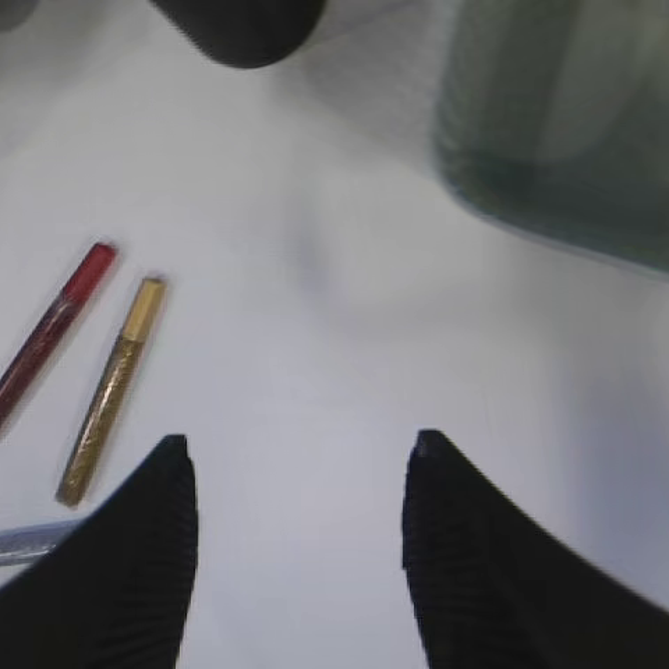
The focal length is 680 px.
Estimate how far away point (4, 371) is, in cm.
38.3
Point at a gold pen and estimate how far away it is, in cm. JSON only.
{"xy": [126, 354], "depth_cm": 35.8}
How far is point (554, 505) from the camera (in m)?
0.328
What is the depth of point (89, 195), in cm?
36.8
